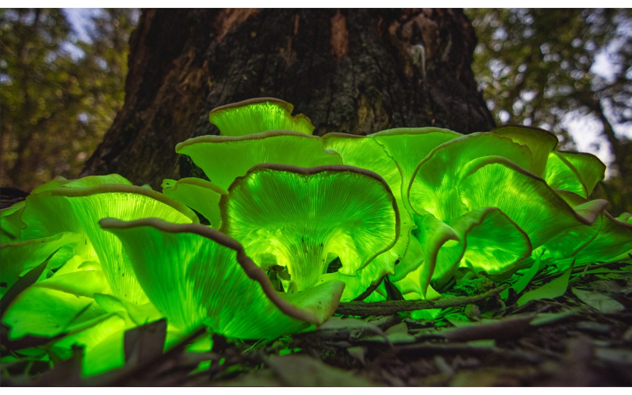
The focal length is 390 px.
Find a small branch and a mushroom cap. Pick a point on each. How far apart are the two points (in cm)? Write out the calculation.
Small branch: at (408, 304), depth ≈ 31.7 cm
Mushroom cap: at (215, 282), depth ≈ 25.6 cm
Gap across the image ≈ 14.6 cm
Depth gap = 31.7 - 25.6 = 6.1 cm
Total distance = √(gap across the image² + depth gap²) = √(14.6² + 6.1²) = 15.8 cm
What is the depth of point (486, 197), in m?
0.355
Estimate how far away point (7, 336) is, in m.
0.276
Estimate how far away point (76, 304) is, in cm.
30.4
